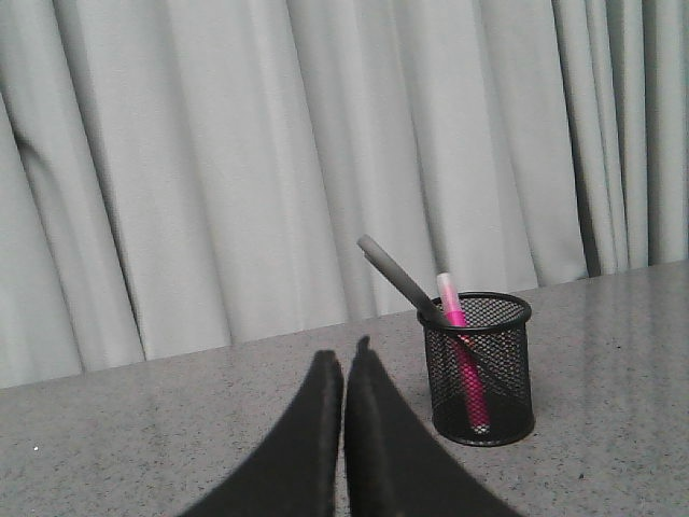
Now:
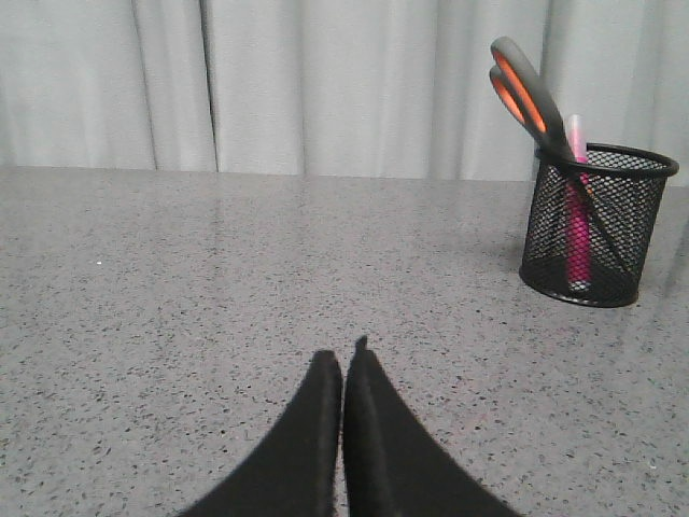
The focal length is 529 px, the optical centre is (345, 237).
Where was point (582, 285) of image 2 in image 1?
[483, 429]
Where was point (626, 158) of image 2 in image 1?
[493, 302]
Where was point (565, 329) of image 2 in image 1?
hidden
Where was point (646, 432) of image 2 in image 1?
out of view
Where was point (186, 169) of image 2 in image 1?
[114, 365]
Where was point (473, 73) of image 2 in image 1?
[365, 225]
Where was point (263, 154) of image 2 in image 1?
[188, 334]
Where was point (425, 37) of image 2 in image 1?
[317, 205]
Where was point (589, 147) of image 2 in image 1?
[461, 296]
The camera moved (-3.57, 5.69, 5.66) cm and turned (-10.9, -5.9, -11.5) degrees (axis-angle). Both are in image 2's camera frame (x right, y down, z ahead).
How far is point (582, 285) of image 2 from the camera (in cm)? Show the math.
Match in image 1: (483, 429)
Lens distortion: small
With the camera's turn undone = (483, 429) rotated by (10.9, 5.9, 11.5) degrees = (503, 353)
Disparity in x = 503 - 582 = -79 px
Pixels from centre = 503 - 345 = 158 px
Depth = (focal length * move right - pixels from centre * move ahead) / disparity = (529 * (-3.57) - 158 * 5.66) / (-79) = (-1888.53 - 894.28) / (-79) = -2782.81 / (-79) = 35.2 cm
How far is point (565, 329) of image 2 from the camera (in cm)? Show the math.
Match in image 1: hidden, so can't triangulate
Depth ≈ 33.4 cm
